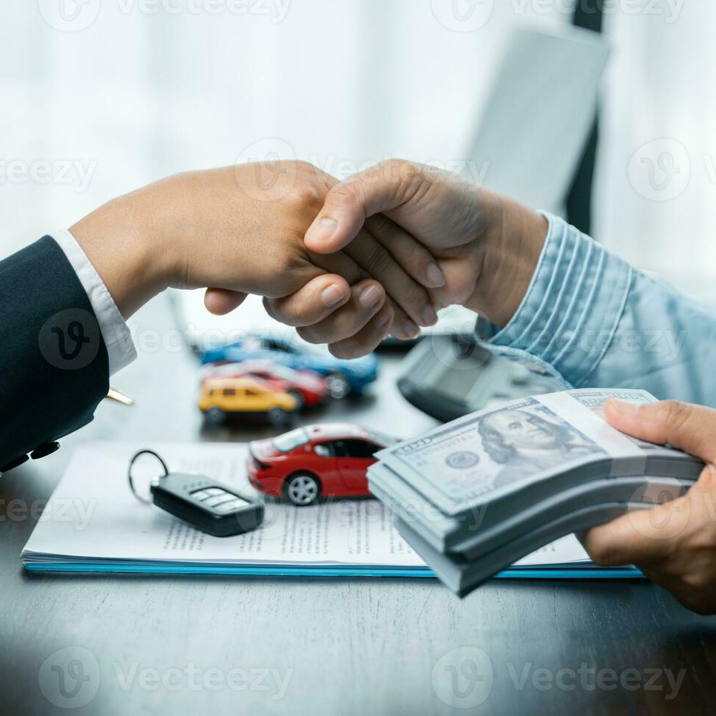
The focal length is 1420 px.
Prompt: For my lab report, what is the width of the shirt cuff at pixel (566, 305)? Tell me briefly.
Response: Just about 0.081 metres.

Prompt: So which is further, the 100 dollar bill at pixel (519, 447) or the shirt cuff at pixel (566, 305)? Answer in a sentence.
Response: I'd go with the shirt cuff.

